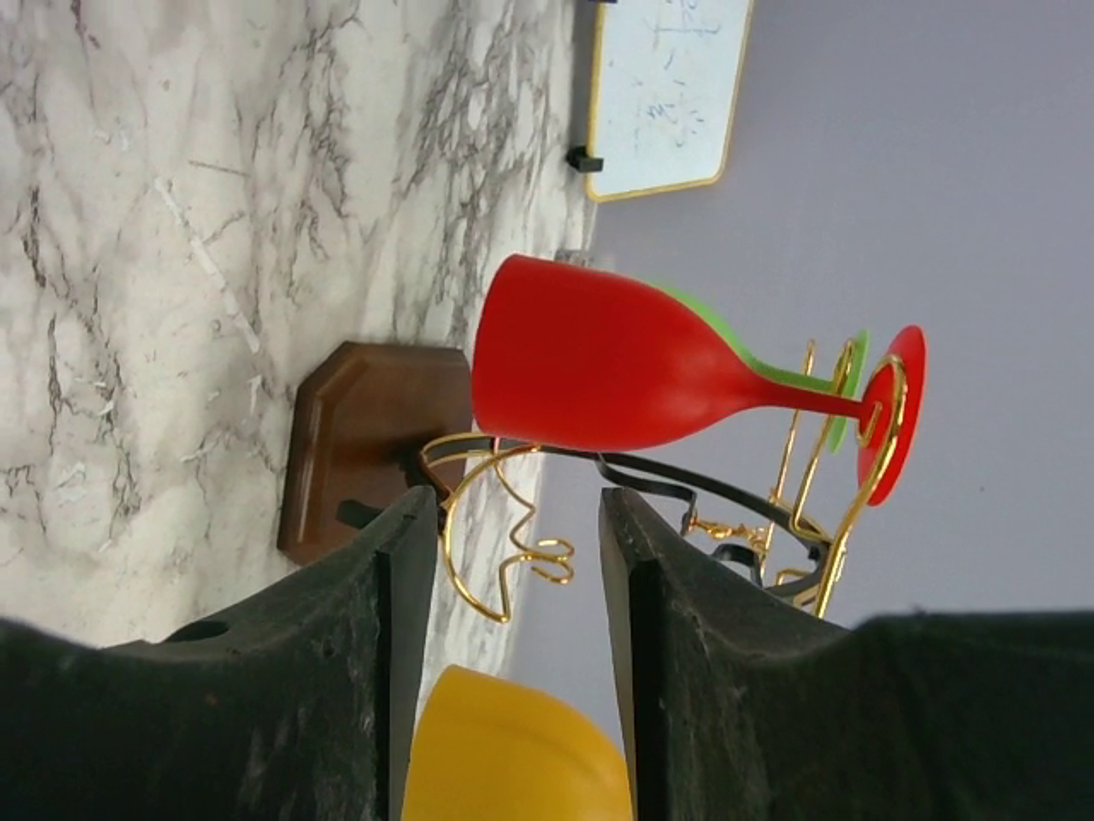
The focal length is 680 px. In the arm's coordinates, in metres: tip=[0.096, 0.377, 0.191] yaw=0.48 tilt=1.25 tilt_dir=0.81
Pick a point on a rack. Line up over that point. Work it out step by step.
Rack: pixel (368, 445)
Spot straight below the gripper: left of the image
Gap right in the image ≈ 0.166 m
Gap up in the image ≈ -0.132 m
Image right, in the arm's axes = (cos(yaw), sin(yaw)) = (cos(0.48), sin(0.48)) = (0.887, 0.462)
Image up, in the arm's axes = (-sin(yaw), cos(yaw)) = (-0.462, 0.887)
Move = gap right × image right + gap up × image up = 0.166 × (0.887, 0.462) + (-0.132) × (-0.462, 0.887) = (0.208, -0.040) m
New position = tip + move = (0.096, 0.377) + (0.208, -0.040) = (0.304, 0.337) m
Length of the move = √(0.208² + (-0.040)²) = 0.212 m
Already lined up (within 0.02 m)? 0.212 ≥ 0.02, so no
